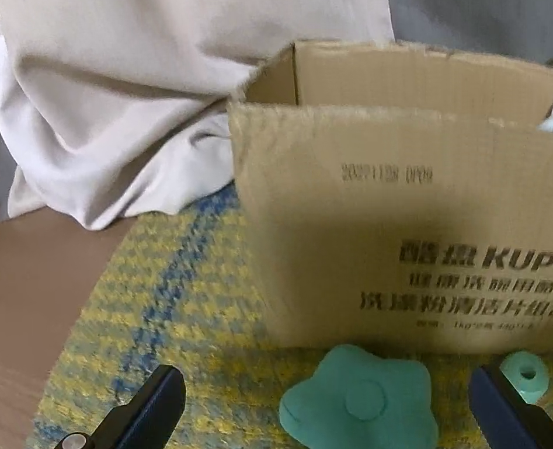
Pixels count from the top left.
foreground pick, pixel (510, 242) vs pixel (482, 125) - Pixel (482, 125)
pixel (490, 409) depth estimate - 8.0 cm
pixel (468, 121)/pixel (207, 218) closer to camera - Pixel (468, 121)
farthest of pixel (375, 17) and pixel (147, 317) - Pixel (375, 17)
